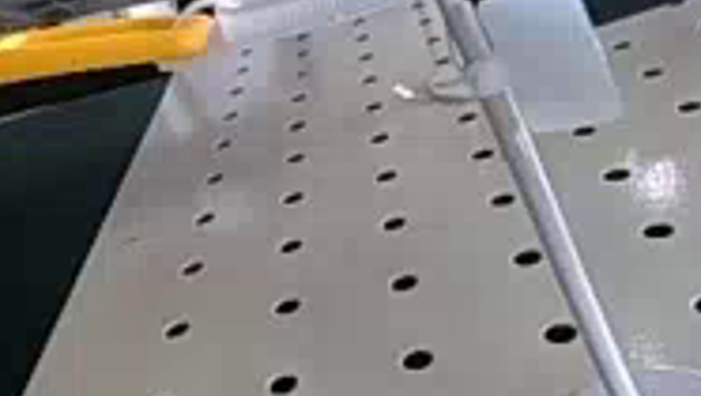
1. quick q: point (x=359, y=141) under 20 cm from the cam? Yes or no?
No.
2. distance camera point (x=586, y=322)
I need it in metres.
0.129
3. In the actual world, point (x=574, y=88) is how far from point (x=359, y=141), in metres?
0.176
